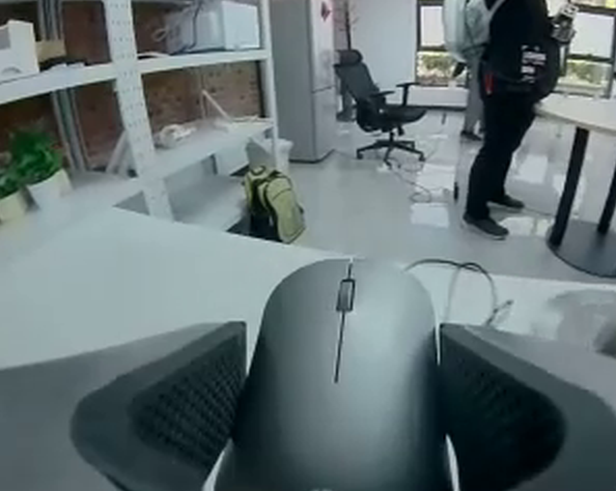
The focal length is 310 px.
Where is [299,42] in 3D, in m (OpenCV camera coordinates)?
(-0.102, -1.609, 2.168)

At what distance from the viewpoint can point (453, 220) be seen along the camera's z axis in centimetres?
178.6

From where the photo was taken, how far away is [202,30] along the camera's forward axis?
1.29 meters

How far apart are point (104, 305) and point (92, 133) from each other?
61.00 inches

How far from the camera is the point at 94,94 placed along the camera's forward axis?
1.35 meters

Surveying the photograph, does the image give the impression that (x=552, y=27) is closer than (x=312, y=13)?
Yes

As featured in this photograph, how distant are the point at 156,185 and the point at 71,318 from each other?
1.00 metres

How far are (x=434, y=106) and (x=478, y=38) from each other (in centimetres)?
363.9

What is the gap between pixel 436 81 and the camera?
4.07 meters

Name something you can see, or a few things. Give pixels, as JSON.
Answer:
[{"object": "mouse", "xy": [330, 444]}]

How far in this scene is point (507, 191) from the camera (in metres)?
1.99

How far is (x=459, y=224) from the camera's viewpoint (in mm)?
1735

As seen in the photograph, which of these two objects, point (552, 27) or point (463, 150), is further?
point (463, 150)

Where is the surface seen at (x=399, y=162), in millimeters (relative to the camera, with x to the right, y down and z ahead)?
(805, -716, 2618)

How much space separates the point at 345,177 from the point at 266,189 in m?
1.02

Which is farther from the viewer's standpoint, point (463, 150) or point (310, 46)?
point (463, 150)

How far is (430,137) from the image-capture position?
3.14 metres

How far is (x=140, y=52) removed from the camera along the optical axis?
4.856 feet
